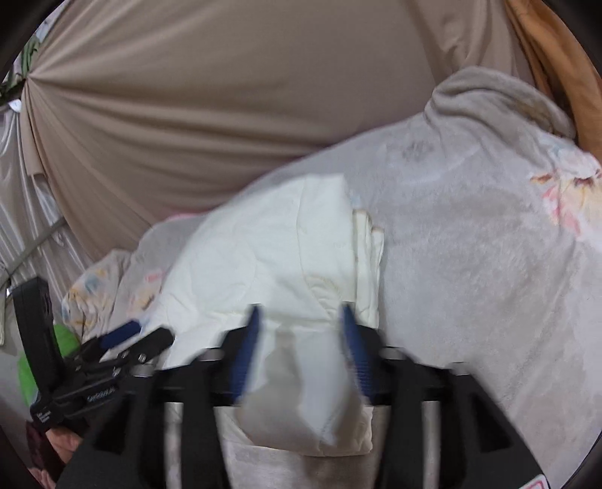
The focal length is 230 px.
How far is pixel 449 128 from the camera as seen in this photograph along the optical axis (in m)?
0.319

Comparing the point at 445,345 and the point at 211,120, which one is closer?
the point at 445,345

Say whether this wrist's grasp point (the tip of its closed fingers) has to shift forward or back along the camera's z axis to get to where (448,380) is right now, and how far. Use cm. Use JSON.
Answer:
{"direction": "back", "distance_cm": 6.6}

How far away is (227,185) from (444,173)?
1.708 ft

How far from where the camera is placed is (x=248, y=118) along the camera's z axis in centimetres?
45.7

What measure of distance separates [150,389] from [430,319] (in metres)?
0.197

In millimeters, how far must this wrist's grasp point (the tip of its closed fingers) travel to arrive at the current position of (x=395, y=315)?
106

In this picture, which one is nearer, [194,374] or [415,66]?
[194,374]

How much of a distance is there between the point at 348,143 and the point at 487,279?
0.418 meters

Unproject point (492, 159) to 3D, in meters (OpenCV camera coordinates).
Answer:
(0.287, -0.140, 0.244)

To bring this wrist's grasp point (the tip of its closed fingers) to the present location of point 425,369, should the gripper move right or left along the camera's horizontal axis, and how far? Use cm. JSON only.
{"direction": "right", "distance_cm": 4.5}

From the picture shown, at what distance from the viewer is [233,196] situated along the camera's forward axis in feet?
2.048

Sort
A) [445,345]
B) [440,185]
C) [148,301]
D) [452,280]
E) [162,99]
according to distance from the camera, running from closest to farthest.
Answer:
1. [445,345]
2. [452,280]
3. [440,185]
4. [162,99]
5. [148,301]

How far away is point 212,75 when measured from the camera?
36.6cm

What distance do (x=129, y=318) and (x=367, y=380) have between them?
2.131 feet

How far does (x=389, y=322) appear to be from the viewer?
0.625 ft

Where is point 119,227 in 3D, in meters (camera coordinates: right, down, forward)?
(-0.706, -0.097, 0.693)

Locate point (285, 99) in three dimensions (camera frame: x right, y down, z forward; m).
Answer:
(-0.037, -0.332, 0.428)

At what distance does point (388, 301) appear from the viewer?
0.682 ft

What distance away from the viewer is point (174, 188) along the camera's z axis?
1.955 feet

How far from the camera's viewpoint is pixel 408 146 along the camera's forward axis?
1.209 feet

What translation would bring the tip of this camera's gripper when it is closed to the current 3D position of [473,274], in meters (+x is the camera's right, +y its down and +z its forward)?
(0.158, -0.016, 0.046)

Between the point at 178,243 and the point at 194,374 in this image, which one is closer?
the point at 194,374

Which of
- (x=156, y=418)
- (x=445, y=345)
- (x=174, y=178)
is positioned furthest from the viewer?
(x=174, y=178)

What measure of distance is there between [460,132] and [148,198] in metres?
0.847

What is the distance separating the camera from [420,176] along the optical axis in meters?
0.307

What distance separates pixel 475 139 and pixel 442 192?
5.79 inches
